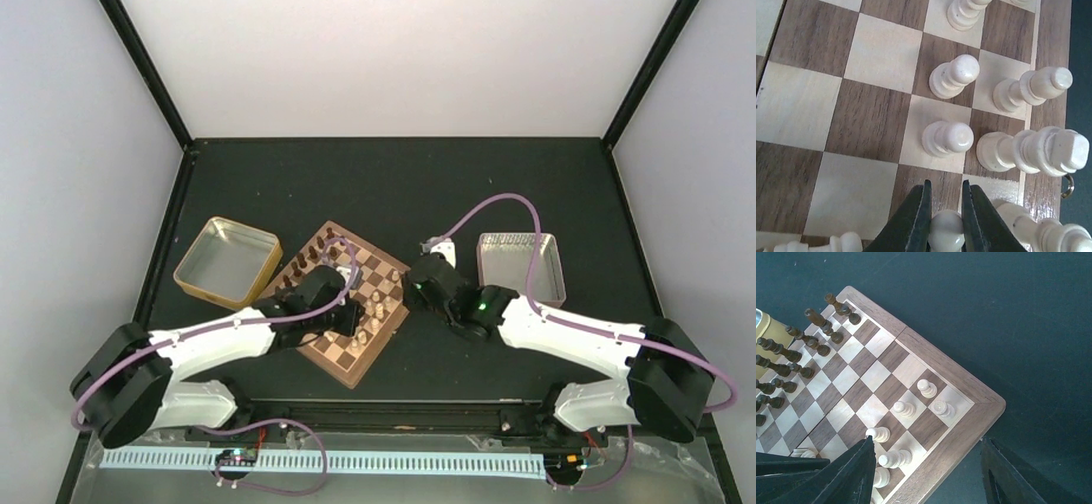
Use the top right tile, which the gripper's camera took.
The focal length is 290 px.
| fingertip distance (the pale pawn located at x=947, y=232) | 1.1 centimetres |
